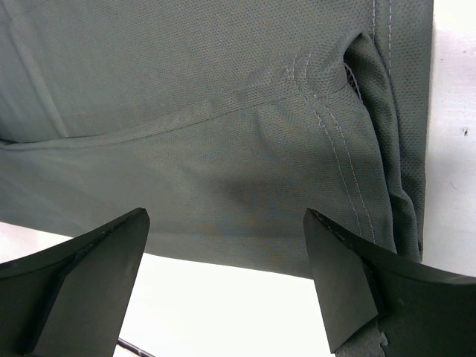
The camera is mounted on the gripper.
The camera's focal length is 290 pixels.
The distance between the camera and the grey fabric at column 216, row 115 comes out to 176 mm.
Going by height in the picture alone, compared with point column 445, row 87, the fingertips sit lower.
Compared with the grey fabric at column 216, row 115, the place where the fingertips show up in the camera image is lower.
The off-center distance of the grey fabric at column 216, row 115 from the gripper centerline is 8 mm to the left.
